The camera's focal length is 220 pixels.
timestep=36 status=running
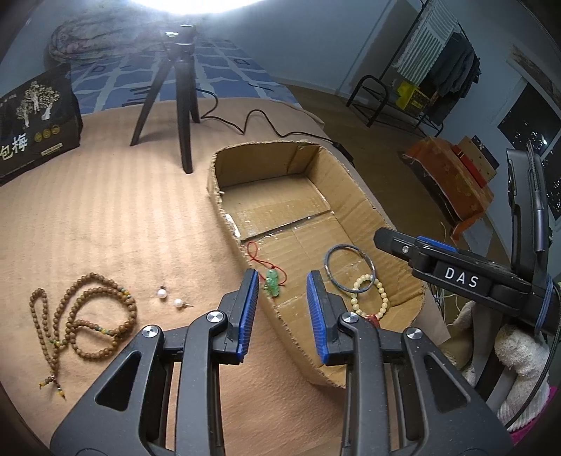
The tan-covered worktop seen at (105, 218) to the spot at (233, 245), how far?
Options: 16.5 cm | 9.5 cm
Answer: 16.5 cm
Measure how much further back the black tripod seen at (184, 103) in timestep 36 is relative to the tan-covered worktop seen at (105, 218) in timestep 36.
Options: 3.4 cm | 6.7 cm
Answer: 3.4 cm
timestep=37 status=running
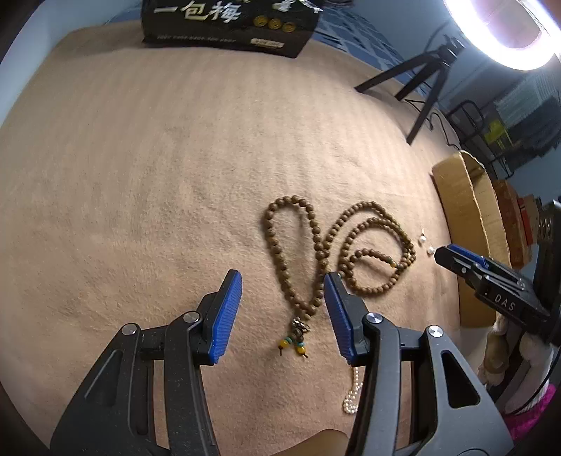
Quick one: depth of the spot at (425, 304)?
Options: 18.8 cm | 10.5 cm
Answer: 18.8 cm
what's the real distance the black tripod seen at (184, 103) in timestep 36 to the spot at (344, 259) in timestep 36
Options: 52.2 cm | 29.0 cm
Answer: 29.0 cm
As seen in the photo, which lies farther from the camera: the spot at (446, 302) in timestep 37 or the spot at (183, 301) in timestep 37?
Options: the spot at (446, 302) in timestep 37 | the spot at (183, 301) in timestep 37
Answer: the spot at (446, 302) in timestep 37
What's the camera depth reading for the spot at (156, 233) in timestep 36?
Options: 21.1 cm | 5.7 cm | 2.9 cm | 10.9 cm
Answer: 21.1 cm
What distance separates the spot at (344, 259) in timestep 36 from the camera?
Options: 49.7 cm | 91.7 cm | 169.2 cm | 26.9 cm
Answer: 26.9 cm
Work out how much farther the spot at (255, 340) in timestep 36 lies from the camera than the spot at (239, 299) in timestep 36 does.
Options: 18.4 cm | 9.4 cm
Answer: 9.4 cm
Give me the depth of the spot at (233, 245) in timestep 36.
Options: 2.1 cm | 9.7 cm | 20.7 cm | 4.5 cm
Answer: 20.7 cm
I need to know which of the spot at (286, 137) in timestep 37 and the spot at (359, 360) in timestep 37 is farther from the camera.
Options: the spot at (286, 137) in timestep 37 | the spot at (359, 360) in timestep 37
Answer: the spot at (286, 137) in timestep 37
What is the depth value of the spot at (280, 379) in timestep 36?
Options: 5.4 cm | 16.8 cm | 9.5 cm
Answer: 16.8 cm
